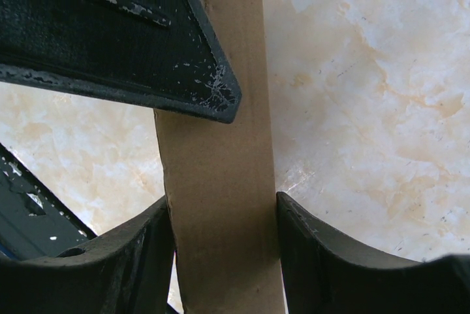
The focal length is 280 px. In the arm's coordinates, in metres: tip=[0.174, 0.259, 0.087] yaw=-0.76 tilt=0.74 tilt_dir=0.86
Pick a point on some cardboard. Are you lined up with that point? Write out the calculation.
Cardboard: pixel (217, 155)
Spot straight below the gripper: (227, 197)
Gap right in the image ≈ -0.003 m
Gap up in the image ≈ 0.026 m
Image right, in the arm's axes = (cos(yaw), sin(yaw)) = (cos(-0.76), sin(-0.76)) = (0.725, -0.689)
Image up, in the arm's axes = (-sin(yaw), cos(yaw)) = (0.689, 0.725)
Move = gap right × image right + gap up × image up = -0.003 × (0.725, -0.689) + 0.026 × (0.689, 0.725) = (0.016, 0.021) m
Goal = tip + move = (0.174, 0.259) + (0.016, 0.021) = (0.190, 0.280) m
Length of the move = √(0.016² + 0.021²) = 0.026 m
Lined up (within 0.02 m)? 0.026 ≥ 0.02, so no
